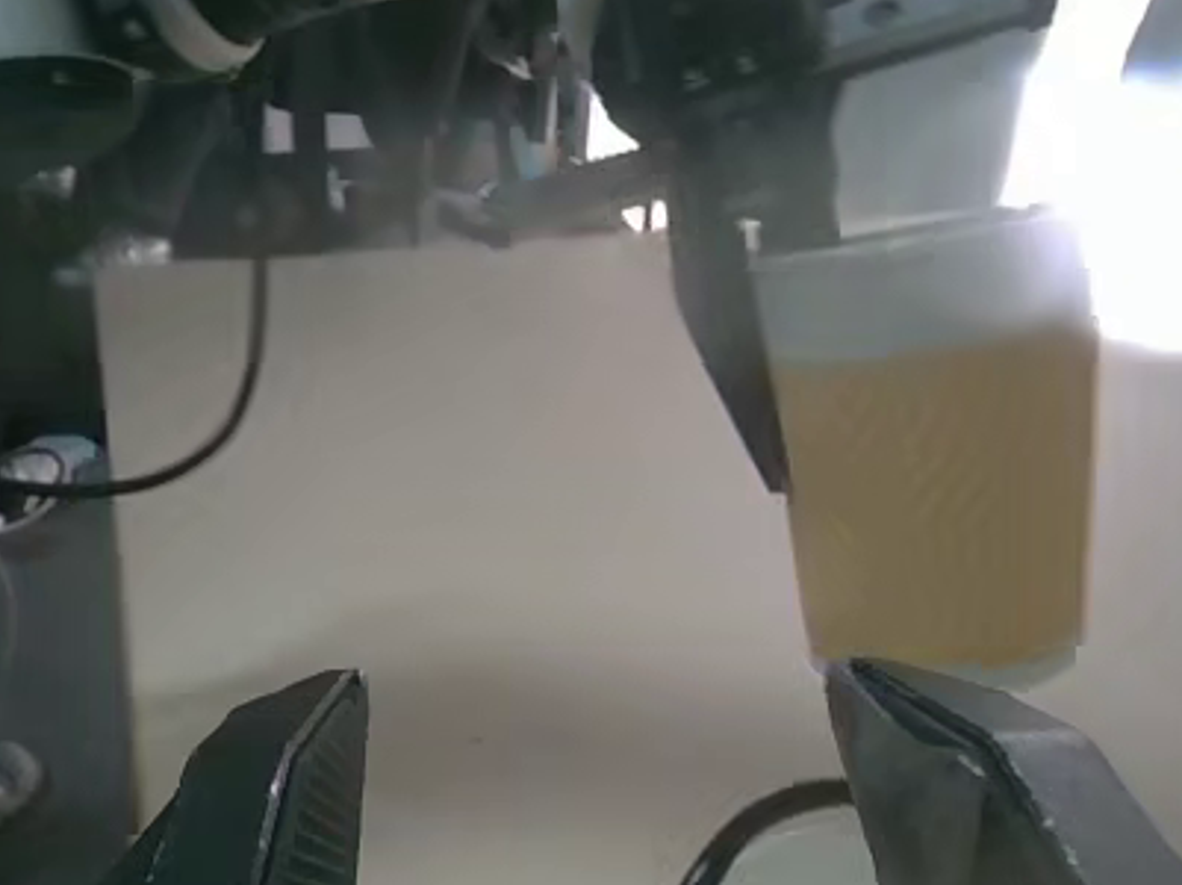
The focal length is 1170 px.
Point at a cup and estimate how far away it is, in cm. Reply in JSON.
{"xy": [932, 349], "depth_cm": 20.5}
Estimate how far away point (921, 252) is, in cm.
20.0
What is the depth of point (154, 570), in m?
0.47
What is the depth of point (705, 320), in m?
0.24
